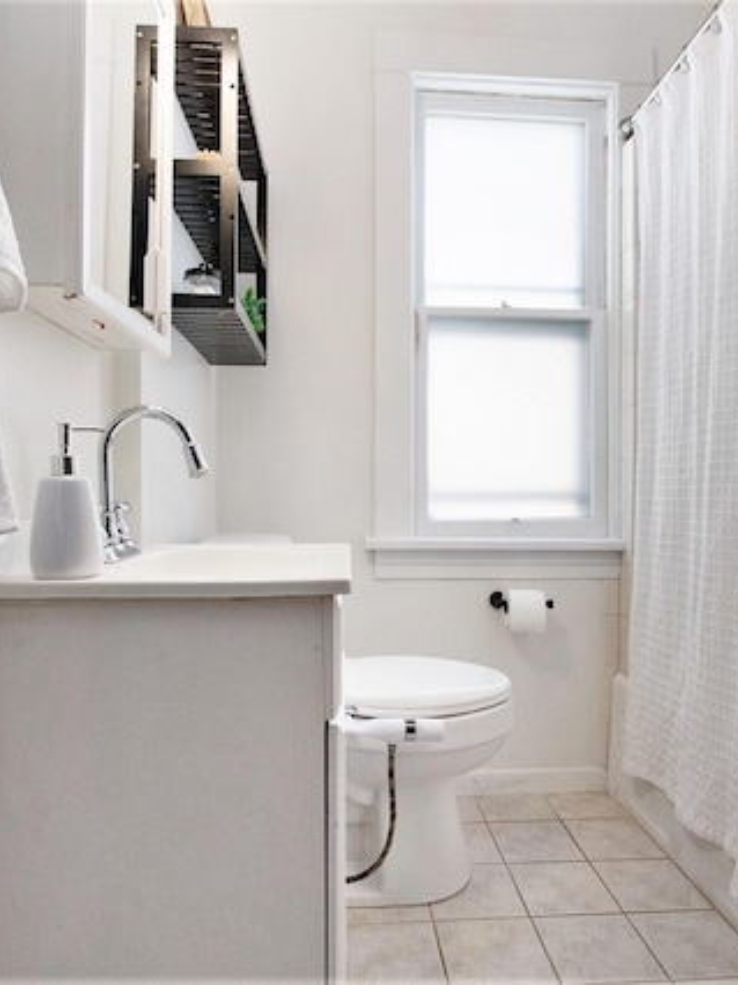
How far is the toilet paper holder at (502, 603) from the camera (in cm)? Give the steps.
Endpoints: (488, 598), (554, 608)
Real size ≈ 19.1 cm
Size in the image = √((554 - 488)² + (608 - 598)²) = 67 px
Focal length ≈ 720 px
Depth = focal length · real size / size in the image = 720 · 19.1 / 67 = 205.3 cm
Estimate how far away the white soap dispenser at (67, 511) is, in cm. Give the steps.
Endpoints: (67, 422), (67, 579)
Real size ≈ 19.0 cm
Size in the image = 579 - 422 = 157 px
Depth = focal length · real size / size in the image = 720 · 19.0 / 157 = 87.1 cm
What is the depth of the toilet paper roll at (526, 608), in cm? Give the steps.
Endpoints: (504, 609), (550, 609)
Real size ≈ 12.7 cm
Size in the image = 550 - 504 = 46 px
Depth = focal length · real size / size in the image = 720 · 12.7 / 46 = 198.8 cm
